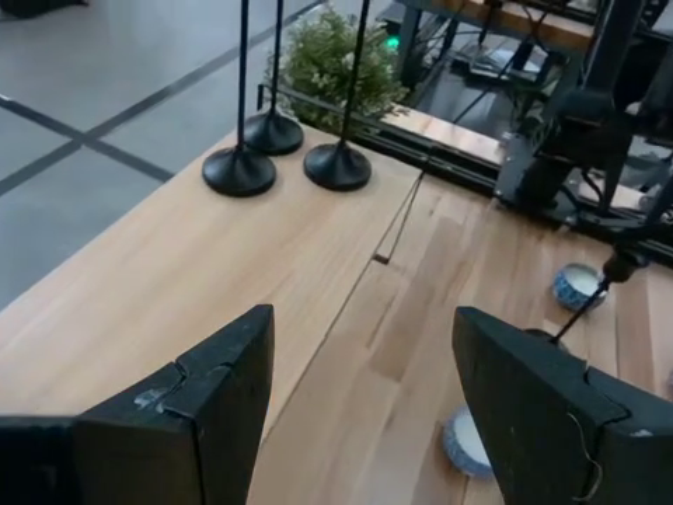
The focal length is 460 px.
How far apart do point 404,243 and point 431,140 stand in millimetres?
253

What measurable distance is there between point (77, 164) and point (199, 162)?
1.755 meters

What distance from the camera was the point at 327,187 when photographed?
44.8cm

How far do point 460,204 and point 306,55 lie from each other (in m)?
0.329

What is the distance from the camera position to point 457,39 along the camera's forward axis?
9.257ft

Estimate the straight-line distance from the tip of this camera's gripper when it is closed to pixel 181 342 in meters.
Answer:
0.230

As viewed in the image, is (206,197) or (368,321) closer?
(206,197)

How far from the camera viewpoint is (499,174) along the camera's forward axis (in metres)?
0.749

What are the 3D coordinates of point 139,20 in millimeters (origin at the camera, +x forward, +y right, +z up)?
(2974, -1309, 1542)

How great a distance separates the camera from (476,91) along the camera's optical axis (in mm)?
2805

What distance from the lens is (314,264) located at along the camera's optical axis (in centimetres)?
37.7

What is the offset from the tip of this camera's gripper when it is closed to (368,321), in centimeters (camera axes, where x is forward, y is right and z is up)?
(42.4, 2.9, -6.1)

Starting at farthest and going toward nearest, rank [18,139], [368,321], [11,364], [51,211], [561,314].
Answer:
[18,139] → [51,211] → [561,314] → [368,321] → [11,364]

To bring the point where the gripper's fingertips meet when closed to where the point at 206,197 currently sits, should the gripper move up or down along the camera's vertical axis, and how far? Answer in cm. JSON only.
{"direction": "up", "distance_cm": 7.1}

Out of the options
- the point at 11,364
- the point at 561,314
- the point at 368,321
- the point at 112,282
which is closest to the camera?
the point at 11,364

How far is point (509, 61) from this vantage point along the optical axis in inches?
105.09

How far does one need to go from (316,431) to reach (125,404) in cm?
39.9

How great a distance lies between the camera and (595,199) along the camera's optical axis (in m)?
0.769

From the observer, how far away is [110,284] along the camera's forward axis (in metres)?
0.328

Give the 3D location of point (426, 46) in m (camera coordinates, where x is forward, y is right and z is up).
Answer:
(2.431, 0.480, 1.094)

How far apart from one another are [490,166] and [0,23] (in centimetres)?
318.9

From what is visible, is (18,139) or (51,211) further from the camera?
(18,139)

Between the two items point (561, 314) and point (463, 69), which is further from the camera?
point (463, 69)

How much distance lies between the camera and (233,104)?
2434 mm

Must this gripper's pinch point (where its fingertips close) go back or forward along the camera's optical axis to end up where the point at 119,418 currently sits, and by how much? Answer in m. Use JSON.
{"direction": "back", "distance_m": 0.052}

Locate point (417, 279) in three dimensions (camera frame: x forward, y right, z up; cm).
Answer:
(59.5, 10.5, -3.6)

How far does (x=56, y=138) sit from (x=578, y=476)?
7.812 feet
